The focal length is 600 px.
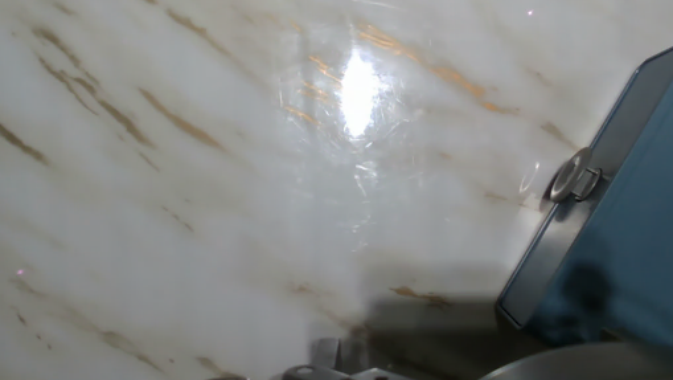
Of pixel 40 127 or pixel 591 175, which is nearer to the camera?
pixel 591 175

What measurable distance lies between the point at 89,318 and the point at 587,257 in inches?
13.47

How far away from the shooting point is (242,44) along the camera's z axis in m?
0.431

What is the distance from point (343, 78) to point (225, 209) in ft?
0.413

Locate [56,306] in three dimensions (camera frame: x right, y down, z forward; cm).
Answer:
(-20.1, 8.4, 43.9)

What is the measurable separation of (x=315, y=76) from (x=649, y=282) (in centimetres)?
25.6

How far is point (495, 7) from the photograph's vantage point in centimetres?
42.2

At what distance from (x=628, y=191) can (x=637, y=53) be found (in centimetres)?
12.8

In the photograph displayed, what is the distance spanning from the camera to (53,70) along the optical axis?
43.7 centimetres

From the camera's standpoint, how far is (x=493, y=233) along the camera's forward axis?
1.389ft

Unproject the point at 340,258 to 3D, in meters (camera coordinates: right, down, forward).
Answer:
(0.003, 0.049, 0.428)

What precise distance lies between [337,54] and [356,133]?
57mm

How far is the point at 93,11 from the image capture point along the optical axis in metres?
0.436

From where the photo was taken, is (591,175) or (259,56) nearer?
(591,175)

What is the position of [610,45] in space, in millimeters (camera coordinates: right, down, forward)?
(193, -102, 418)

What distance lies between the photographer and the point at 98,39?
43.6 cm

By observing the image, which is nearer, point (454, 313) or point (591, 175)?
point (591, 175)

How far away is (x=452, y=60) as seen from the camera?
424mm

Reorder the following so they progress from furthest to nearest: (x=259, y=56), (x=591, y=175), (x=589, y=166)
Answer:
(x=259, y=56), (x=589, y=166), (x=591, y=175)

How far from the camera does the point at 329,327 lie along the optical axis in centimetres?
42.9

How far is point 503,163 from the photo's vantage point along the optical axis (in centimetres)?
42.3

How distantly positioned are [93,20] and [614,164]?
364mm

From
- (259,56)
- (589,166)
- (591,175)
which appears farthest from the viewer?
(259,56)
